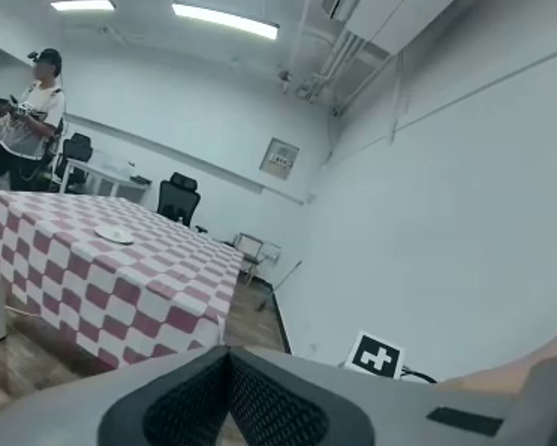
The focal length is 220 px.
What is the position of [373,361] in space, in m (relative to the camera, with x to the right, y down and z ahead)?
(0.117, 0.156, 0.237)

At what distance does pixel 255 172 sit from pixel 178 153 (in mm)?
1203

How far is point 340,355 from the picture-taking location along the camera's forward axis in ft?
4.068

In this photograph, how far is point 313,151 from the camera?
137.50 inches

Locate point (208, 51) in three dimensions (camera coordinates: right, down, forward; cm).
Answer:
(-91.1, -261.6, 287.2)

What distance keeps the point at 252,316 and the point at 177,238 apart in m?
1.528

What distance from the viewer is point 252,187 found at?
11.095 feet

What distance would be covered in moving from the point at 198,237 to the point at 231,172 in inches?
84.70

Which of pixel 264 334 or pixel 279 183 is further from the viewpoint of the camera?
pixel 279 183

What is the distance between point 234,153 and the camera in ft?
10.761

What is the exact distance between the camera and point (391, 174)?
1660mm

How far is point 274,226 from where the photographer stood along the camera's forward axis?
3.478 m

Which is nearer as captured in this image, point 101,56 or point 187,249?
point 187,249

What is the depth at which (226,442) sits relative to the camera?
78.4 centimetres

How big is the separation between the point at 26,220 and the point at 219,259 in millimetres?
840

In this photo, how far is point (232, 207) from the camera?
11.005 feet

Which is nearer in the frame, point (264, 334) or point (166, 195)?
point (264, 334)

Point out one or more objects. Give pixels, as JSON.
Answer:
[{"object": "person", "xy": [35, 130]}]
